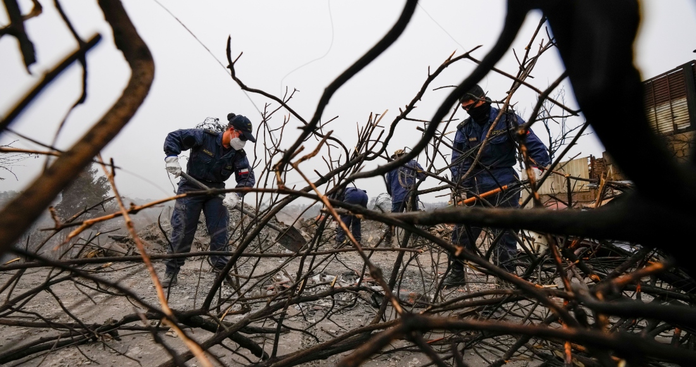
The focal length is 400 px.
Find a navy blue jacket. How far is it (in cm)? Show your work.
Pixel: (493, 152)
Opposite edges: (452, 161), (541, 140)
Size in pixels = √((541 - 452)² + (161 - 140)²) = 91 px
Real size ≈ 81.0 cm
Depth = focal length · real size / size in pixels = 400 · 81.0 / 91 = 356.0 cm
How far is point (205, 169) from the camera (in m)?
4.122
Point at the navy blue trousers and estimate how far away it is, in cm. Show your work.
Pixel: (192, 223)
Opposite edges: (176, 271), (210, 185)
Size in pixels = √((210 - 176)² + (271 - 185)²) = 92 px
Real size ≈ 90.9 cm
Depth = focal length · real size / size in pixels = 400 · 90.9 / 92 = 395.2 cm
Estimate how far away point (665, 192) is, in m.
0.894
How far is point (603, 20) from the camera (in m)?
0.876
